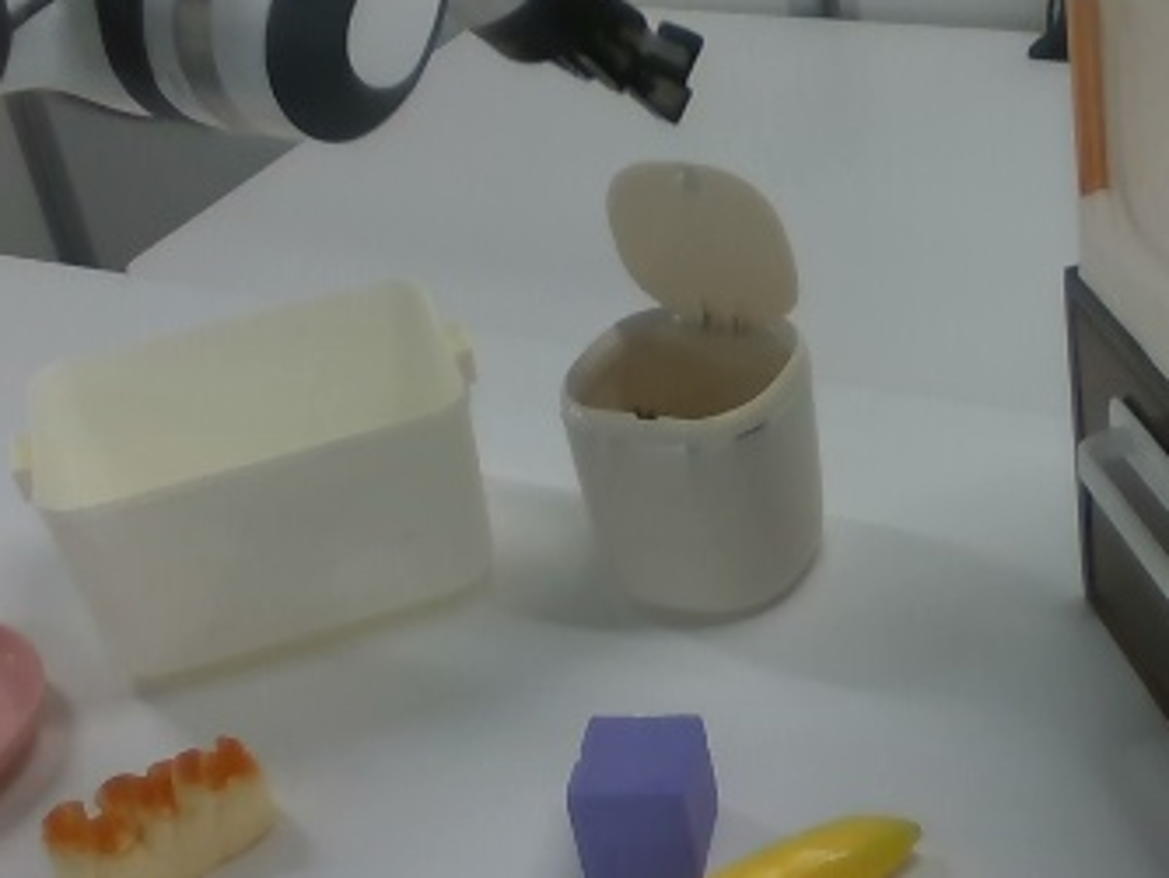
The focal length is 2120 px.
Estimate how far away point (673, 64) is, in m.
1.021
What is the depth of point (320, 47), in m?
0.827
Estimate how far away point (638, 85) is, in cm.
107.5
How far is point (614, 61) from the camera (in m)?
1.045
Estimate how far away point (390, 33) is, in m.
0.849
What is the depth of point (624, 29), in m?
1.016
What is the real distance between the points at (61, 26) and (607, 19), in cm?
25.4
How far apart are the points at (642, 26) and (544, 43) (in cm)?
5.4
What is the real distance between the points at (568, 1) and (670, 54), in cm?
6.5
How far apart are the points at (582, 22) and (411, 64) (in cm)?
14.8
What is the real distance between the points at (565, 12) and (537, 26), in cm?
1.5
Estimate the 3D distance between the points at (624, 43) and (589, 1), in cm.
3.3
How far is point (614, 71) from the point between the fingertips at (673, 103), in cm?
8.2
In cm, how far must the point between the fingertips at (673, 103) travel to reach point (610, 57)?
9.3
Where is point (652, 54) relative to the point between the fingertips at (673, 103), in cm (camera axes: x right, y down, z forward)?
-0.6, -0.5, -10.4
